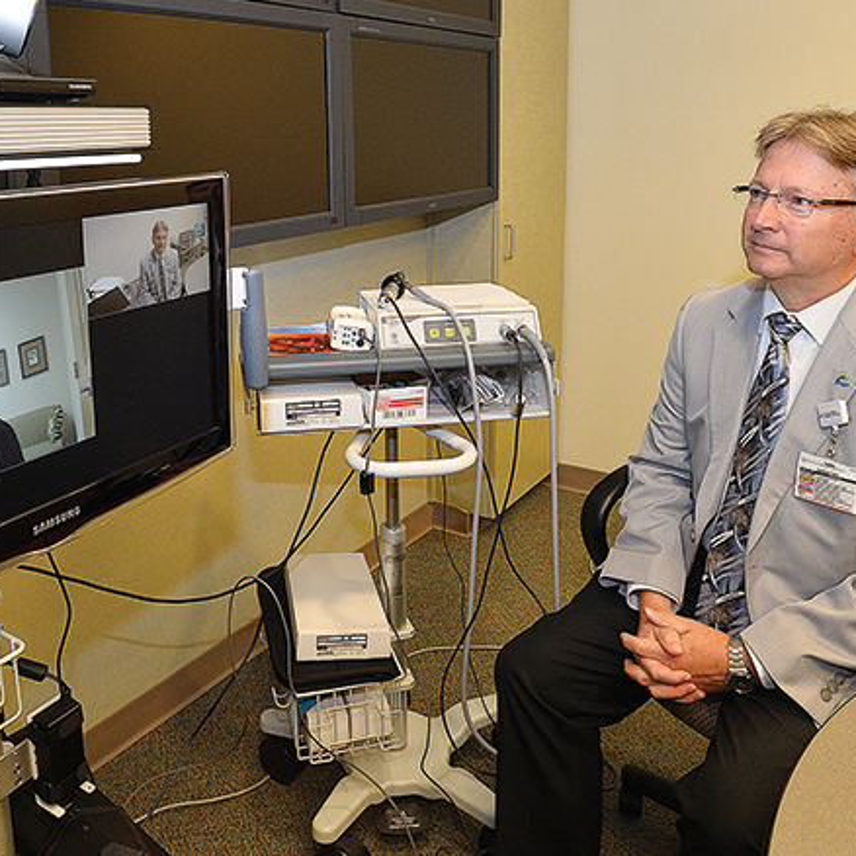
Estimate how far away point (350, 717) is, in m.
1.81
